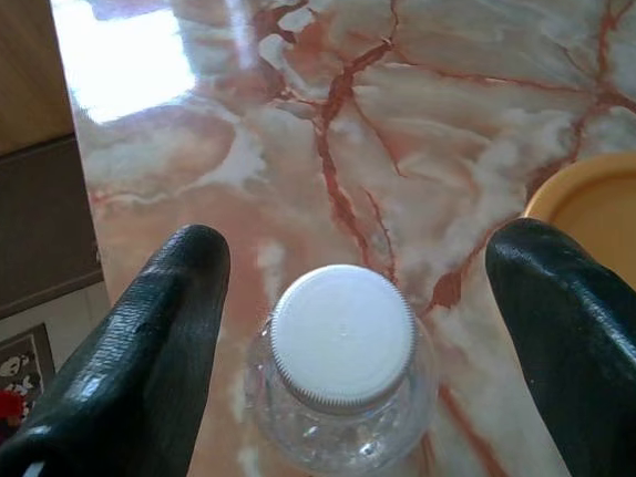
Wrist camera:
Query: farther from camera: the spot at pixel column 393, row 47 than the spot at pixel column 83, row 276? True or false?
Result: false
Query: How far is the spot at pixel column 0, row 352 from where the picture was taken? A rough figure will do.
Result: About 987mm.
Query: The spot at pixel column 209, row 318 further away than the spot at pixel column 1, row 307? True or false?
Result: false
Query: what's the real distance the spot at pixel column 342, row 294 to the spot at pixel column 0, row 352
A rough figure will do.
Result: About 1158mm apart.
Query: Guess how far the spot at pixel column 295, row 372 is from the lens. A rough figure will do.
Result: Looks like 82mm.
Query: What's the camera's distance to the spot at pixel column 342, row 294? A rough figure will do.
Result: Roughly 88mm from the viewpoint.
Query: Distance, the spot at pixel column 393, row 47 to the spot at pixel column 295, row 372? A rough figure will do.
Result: Just about 289mm.
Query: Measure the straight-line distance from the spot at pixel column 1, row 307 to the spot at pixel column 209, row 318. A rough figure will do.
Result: Around 1192mm.
